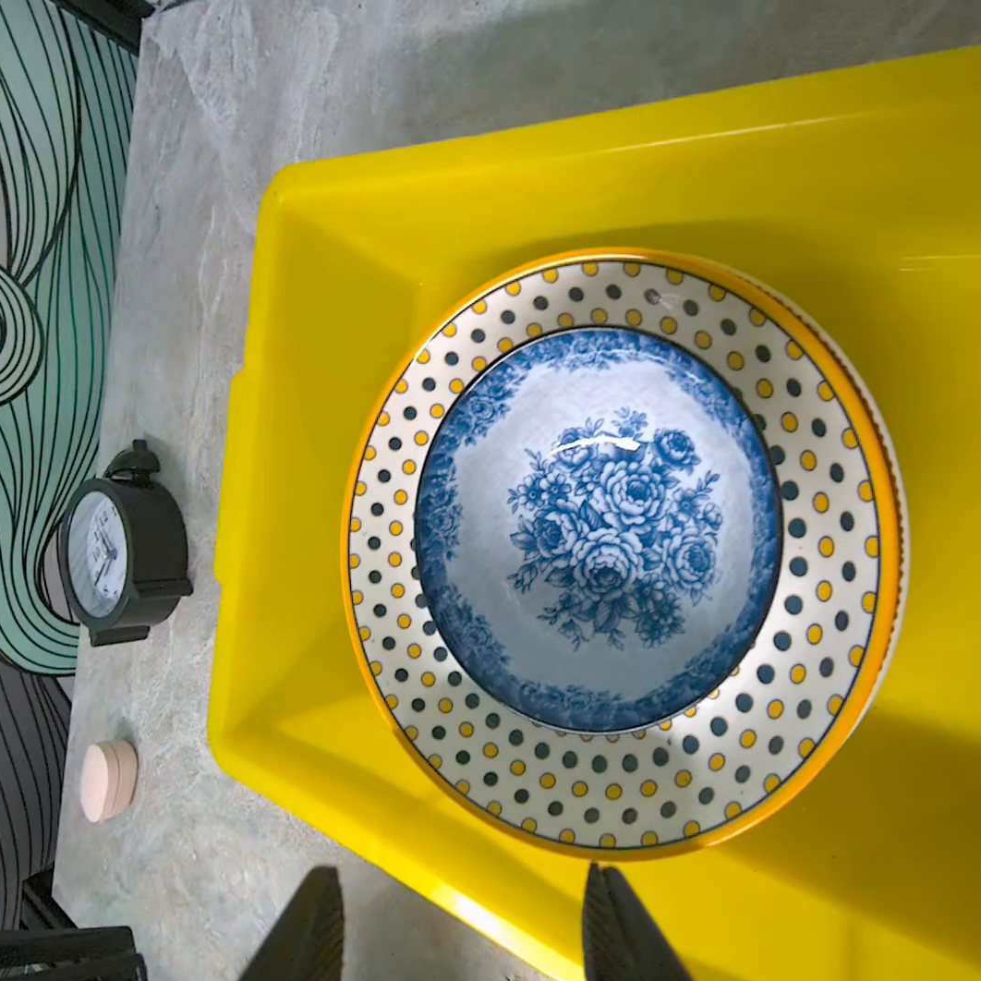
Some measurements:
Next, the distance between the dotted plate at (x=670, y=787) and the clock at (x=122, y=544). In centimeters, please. My estimate is 39.2 centimeters.
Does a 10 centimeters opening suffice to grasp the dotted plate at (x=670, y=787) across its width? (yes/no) No.
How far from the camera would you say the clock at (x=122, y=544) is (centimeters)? I'd estimate 44.3 centimeters.
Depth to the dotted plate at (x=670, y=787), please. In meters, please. It's about 0.223 meters away.
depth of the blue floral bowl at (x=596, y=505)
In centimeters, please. Somewhere near 23.4 centimeters.
